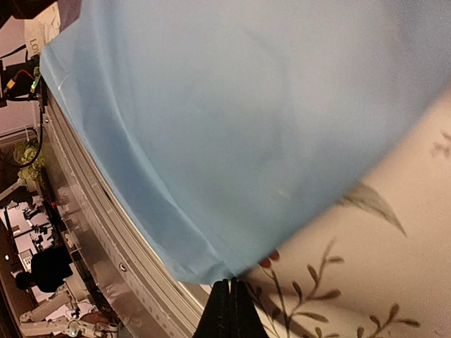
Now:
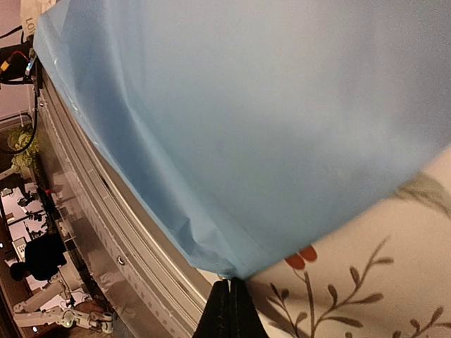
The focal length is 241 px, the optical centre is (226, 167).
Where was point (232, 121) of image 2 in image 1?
[203, 143]
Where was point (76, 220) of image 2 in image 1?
[82, 232]
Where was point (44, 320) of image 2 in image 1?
[49, 329]
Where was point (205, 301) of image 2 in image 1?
[199, 302]
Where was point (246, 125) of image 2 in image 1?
[214, 147]
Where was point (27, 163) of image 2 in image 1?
[33, 176]
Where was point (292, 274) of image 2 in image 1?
[263, 273]
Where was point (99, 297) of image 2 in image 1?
[105, 309]
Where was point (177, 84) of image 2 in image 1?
[161, 112]
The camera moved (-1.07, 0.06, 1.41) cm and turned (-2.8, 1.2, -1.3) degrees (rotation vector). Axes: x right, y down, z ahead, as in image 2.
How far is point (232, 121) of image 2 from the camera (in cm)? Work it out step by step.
Match in image 1: (203, 143)
Lens distortion: small
Without the rotation = (203, 143) rotated by (2.8, -1.2, 1.3) degrees = (198, 130)
Disparity in x = 198 - 232 = -34 px
Pixels from centre = 198 - 226 = -28 px
Depth = (focal length × move right - pixels from centre × move ahead) / disparity = (241 × (-1.07) - (-28) × 1.41) / (-34) = (-257.87 - (-39.48)) / (-34) = -218.39 / (-34) = 6.4 cm
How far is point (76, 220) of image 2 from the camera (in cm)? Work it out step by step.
Match in image 1: (82, 232)
Lens distortion: too large to triangulate
Depth by eye ≈ 33.3 cm
